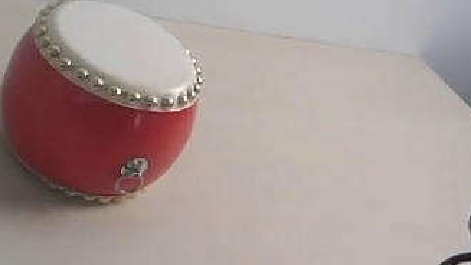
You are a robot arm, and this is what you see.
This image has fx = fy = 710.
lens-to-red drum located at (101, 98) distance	459 mm
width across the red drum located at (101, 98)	134 mm
